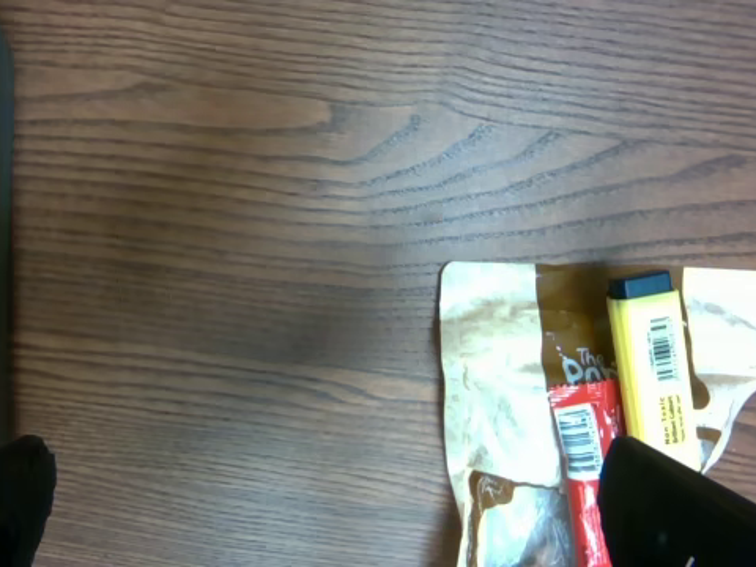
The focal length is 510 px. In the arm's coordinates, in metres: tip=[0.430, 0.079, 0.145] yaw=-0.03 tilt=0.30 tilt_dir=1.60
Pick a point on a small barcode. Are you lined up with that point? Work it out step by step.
Small barcode: pixel (660, 325)
Going straight down, the gripper lands at: (320, 304)
Gap right in the picture ~ 0.136 m
Gap up in the picture ~ 0.002 m
Picture right, in the arm's axes = (cos(yaw), sin(yaw)) = (cos(-0.03), sin(-0.03)) = (1.000, -0.030)
Picture up, in the arm's axes = (-sin(yaw), cos(yaw)) = (0.030, 1.000)
Move = gap right * picture right + gap up * picture up = 0.136 * (1.000, -0.030) + 0.002 * (0.030, 1.000) = (0.136, -0.002) m
Target = tip + move = (0.430, 0.079) + (0.136, -0.002) = (0.566, 0.077) m
Distance to move = sqrt(0.136**2 + (-0.002)**2) = 0.136 m
Lined up (within 0.02 m)? 0.136 >= 0.02, so no
